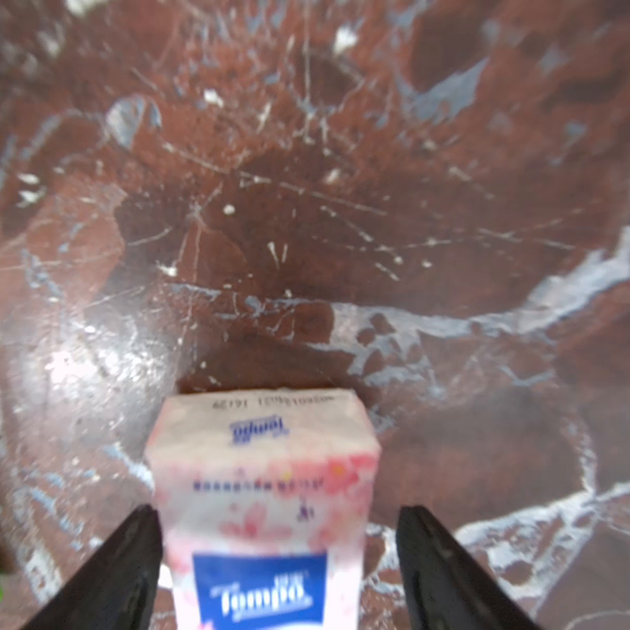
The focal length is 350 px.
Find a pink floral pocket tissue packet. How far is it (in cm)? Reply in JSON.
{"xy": [264, 460], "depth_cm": 7.7}
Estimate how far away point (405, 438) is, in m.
0.11
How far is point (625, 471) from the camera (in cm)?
12.3
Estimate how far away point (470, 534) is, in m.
0.13
